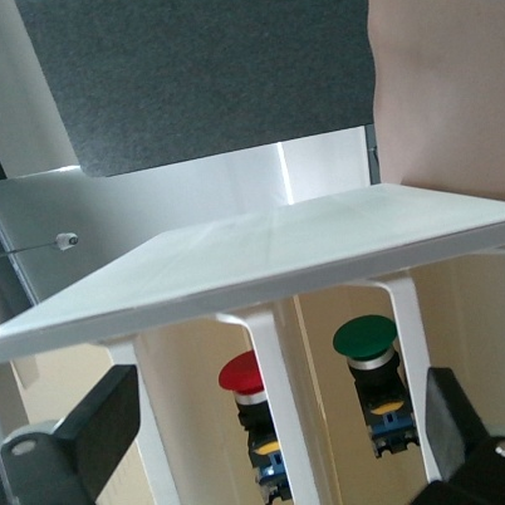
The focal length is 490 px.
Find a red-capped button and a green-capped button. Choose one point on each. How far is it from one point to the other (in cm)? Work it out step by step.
Red-capped button: at (244, 374), depth ~ 26.7 cm
Green-capped button: at (362, 337), depth ~ 28.5 cm
Gap in the image plane ~ 6.9 cm
Depth gap = 28.5 - 26.7 = 1.8 cm
Straight-line distance = sqrt(gap in the image plane**2 + depth gap**2) = sqrt(6.9**2 + 1.8**2) = 7.1 cm
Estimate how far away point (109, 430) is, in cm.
12.8
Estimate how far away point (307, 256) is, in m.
0.239
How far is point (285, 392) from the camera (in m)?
0.225
